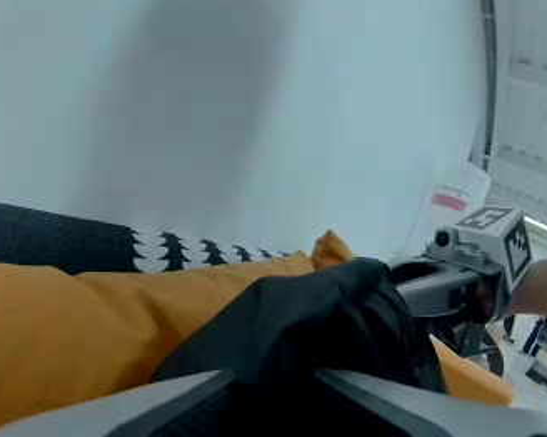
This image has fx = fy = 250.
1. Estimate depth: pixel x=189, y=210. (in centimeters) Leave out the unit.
36.8
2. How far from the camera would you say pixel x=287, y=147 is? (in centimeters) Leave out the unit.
46.8
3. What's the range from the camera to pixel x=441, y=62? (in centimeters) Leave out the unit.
92.2
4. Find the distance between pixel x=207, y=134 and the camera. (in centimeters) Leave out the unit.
35.2
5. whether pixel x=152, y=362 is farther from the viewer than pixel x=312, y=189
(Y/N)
N
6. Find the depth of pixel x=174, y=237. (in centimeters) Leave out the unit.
33.4
